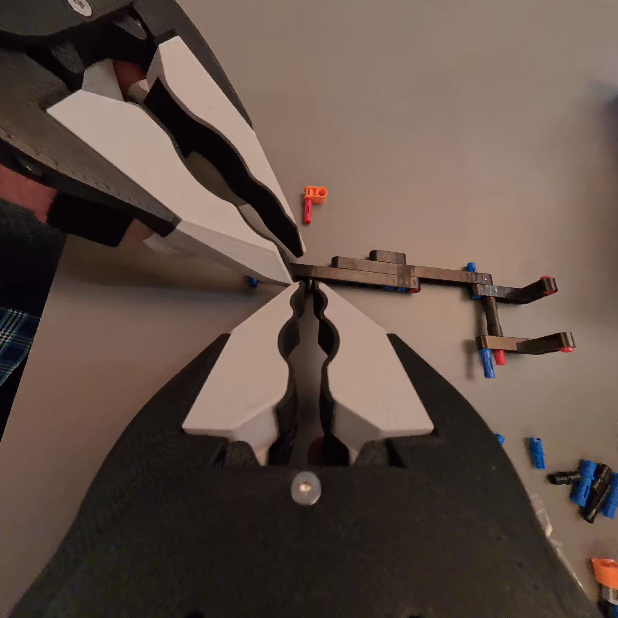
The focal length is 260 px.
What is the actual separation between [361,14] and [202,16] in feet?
0.44

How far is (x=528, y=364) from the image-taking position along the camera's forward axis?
0.521 feet

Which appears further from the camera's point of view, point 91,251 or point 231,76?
point 231,76

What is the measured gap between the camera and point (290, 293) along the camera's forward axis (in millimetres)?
119

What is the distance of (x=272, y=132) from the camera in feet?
0.61

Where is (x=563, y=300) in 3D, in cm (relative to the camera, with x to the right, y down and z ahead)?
(16.9, -0.6, 17.2)

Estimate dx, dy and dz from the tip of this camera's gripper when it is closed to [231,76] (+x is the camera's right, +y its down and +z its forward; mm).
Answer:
(-59, -162, 45)

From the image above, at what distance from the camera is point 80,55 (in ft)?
0.28

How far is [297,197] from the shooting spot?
6.90 inches

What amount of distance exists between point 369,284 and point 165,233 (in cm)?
10.8

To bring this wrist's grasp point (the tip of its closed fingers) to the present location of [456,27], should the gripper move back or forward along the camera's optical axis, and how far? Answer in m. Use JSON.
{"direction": "forward", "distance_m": 0.082}

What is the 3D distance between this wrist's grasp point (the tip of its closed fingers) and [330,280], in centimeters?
1.4

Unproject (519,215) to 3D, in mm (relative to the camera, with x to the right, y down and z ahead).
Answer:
(152, -68, 187)

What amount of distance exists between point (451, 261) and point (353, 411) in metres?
0.15

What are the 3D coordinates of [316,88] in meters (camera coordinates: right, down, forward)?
(0.006, -0.171, 0.201)

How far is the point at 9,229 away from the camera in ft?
0.60

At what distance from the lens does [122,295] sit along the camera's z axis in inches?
5.84

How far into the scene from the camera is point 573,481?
139 mm

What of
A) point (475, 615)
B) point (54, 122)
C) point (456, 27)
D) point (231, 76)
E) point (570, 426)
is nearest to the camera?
point (475, 615)

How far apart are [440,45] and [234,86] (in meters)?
0.18

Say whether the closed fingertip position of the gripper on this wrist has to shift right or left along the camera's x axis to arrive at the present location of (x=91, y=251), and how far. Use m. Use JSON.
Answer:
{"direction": "left", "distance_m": 0.129}

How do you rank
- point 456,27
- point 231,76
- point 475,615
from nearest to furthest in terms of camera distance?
point 475,615 < point 231,76 < point 456,27

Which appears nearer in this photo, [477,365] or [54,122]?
[54,122]

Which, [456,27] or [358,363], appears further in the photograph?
[456,27]

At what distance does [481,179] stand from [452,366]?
0.14 metres

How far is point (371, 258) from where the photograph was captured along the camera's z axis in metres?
0.17

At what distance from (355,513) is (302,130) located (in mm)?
221
